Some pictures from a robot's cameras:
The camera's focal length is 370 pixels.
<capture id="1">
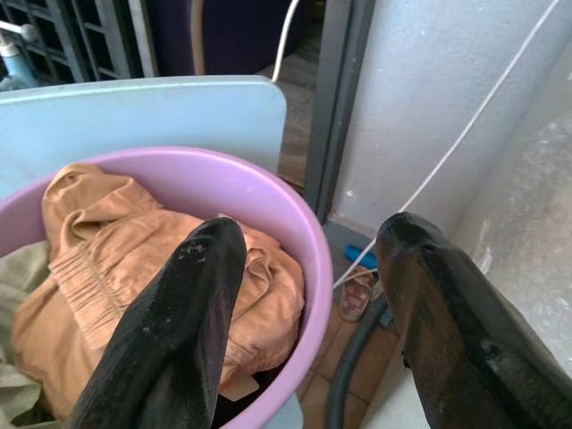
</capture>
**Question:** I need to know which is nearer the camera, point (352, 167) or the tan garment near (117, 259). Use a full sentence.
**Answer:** Point (352, 167) and the tan garment near (117, 259) differ in depth, and the closer of them is the tan garment near (117, 259).

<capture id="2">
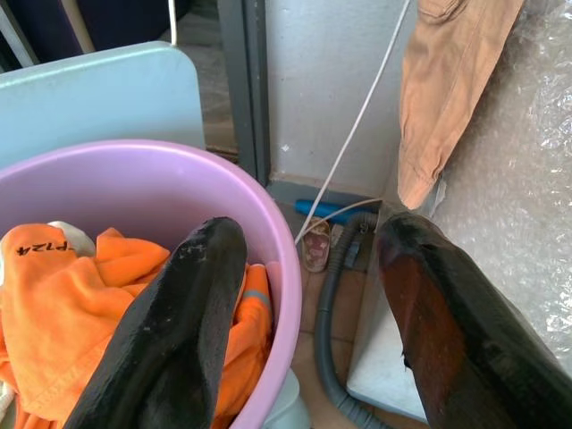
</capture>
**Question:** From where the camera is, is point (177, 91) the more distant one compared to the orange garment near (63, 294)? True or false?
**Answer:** true

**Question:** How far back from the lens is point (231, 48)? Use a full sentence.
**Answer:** In this image, the depth of point (231, 48) is roughly 75.0 cm.

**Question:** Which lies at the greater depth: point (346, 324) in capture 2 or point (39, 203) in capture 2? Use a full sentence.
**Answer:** Between point (346, 324) in capture 2 and point (39, 203) in capture 2, the one lying at greater depth is point (346, 324) in capture 2.

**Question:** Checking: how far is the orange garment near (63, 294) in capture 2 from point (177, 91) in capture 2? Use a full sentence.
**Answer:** A straight line from the orange garment near (63, 294) in capture 2 to point (177, 91) in capture 2 would be 26.9 cm long.

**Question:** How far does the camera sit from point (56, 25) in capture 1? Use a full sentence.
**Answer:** Looking through the camera, point (56, 25) in capture 1 is about 105.4 cm away.

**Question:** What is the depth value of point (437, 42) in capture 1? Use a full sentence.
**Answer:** The photo places point (437, 42) in capture 1 at a depth of 67.9 cm.

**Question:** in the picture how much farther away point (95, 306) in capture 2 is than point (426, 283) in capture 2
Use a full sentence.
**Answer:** The extra depth of point (95, 306) in capture 2 over point (426, 283) in capture 2 is 15.5 cm.

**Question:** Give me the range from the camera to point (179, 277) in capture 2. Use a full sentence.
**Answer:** The camera is separated from point (179, 277) in capture 2 by 6.9 cm.

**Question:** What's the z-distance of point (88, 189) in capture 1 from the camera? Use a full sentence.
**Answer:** The distance between the lens and point (88, 189) in capture 1 is 36.0 cm.

